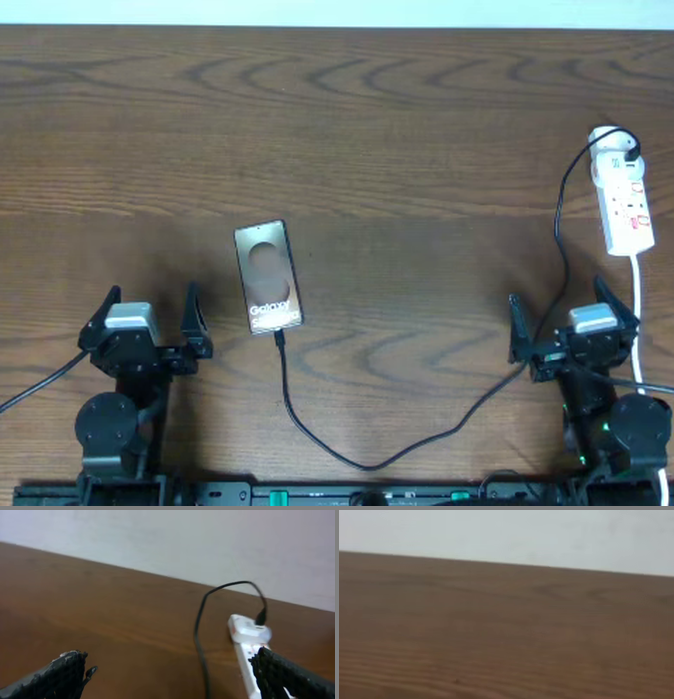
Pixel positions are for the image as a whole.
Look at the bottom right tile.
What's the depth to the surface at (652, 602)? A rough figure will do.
around 0.49 m
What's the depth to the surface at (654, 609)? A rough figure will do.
around 0.47 m
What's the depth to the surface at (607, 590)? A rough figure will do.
around 0.53 m
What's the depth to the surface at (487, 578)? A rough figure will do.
around 0.57 m
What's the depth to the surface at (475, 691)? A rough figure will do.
around 0.33 m
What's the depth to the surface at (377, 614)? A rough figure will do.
around 0.47 m
